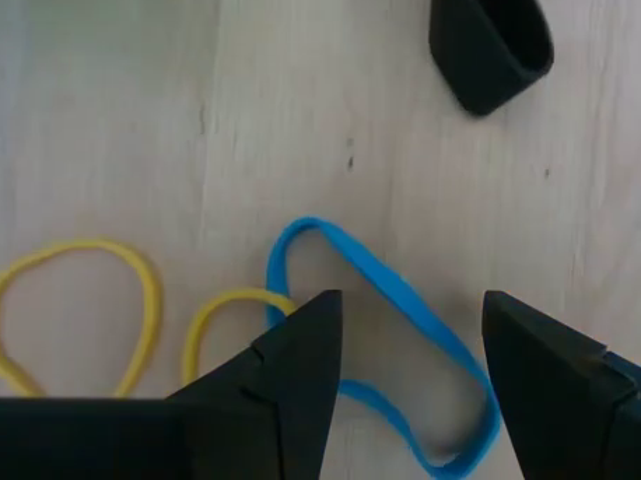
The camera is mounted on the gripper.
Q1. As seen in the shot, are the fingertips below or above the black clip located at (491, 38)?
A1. The fingertips appear below the black clip located at (491, 38) in the shot.

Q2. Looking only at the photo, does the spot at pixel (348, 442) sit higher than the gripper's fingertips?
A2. No.

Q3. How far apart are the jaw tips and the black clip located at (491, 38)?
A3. From the fingertips, the distance to the black clip located at (491, 38) comes to 2.5 inches.

